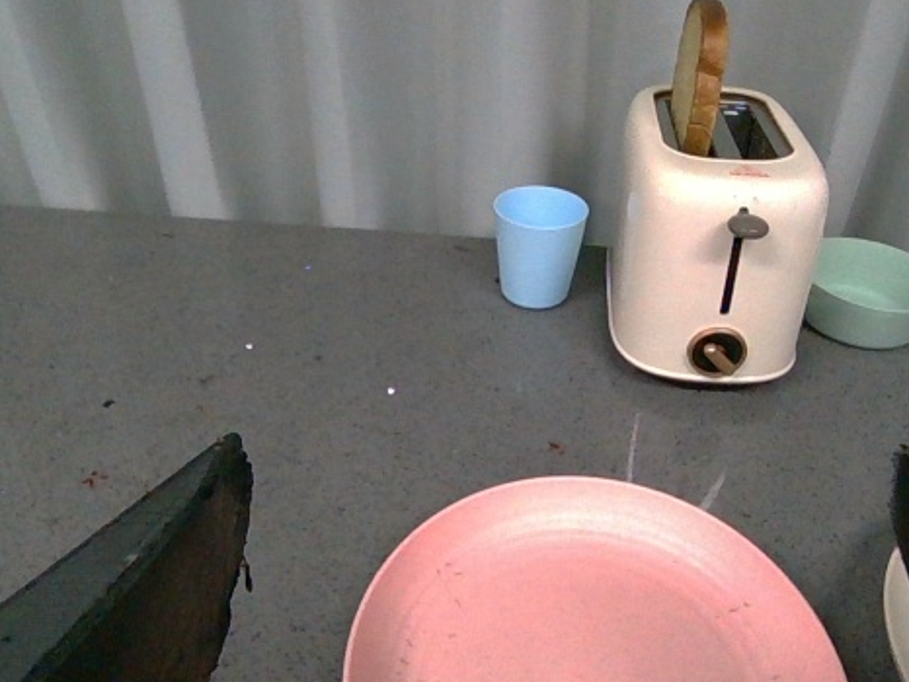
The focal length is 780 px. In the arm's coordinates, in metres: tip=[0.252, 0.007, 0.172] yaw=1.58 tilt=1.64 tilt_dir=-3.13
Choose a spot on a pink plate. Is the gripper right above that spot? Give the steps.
Pink plate: pixel (562, 614)
Where the gripper would land: below the image
Gap right in the image ≈ 0.030 m
Gap up in the image ≈ 0.206 m
Image right, in the arm's axes = (cos(yaw), sin(yaw)) = (cos(1.58), sin(1.58)) = (-0.009, 1.000)
Image up, in the arm's axes = (-sin(yaw), cos(yaw)) = (-1.000, -0.009)
Move = gap right · image right + gap up · image up = 0.030 · (-0.009, 1.000) + 0.206 · (-1.000, -0.009) = (-0.206, 0.028) m
New position = tip + move = (0.252, 0.007) + (-0.206, 0.028) = (0.046, 0.035) m
Length of the move = √((-0.206)² + 0.028²) = 0.208 m
Lined up (within 0.02 m)? 0.208 ≥ 0.02, so no
